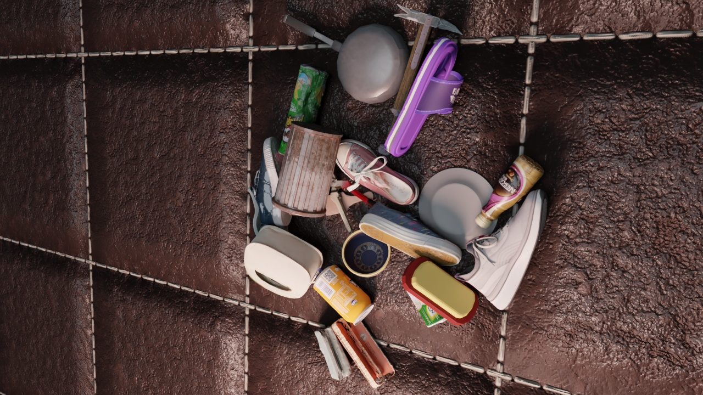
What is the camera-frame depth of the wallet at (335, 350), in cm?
125.7
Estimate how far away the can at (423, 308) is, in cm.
112.3
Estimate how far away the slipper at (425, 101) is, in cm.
104.7
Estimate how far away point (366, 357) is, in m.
1.202
